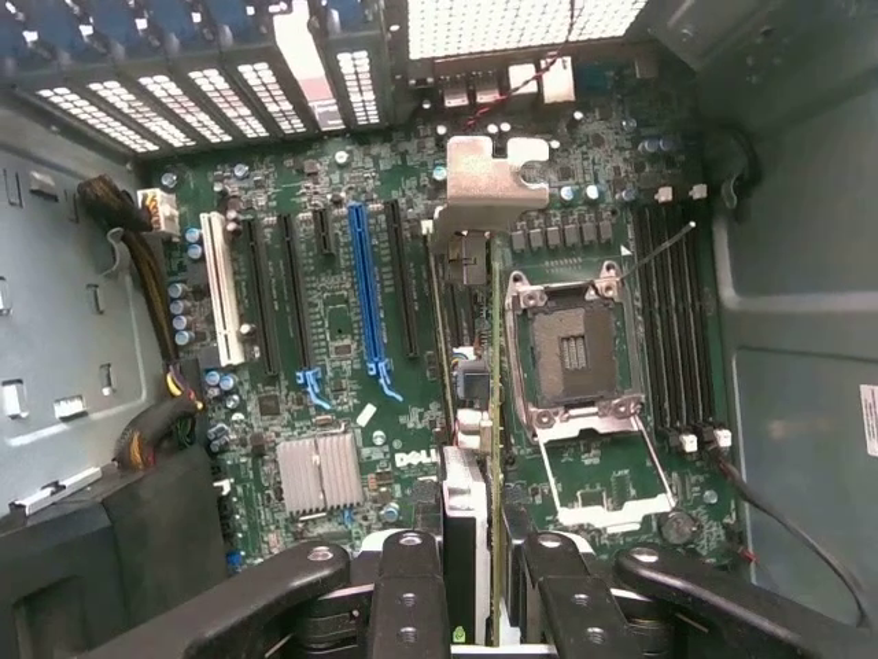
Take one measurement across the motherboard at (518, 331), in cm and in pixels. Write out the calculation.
Actual span ≈ 30.7 cm
Edges: (200, 367), (716, 309)
Span in pixels = √((716 − 200)² + (367 − 309)²) = 519 px
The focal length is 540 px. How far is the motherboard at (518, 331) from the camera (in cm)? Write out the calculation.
Depth = focal length × actual span ÷ span in pixels = 540 × 30.7 ÷ 519 = 31.9 cm
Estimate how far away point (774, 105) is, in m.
0.258
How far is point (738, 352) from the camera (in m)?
0.314
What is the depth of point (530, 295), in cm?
31.4
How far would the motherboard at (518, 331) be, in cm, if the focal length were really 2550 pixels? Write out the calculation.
Depth = focal length × actual span ÷ span in pixels = 2550 × 30.7 ÷ 519 = 150.8 cm
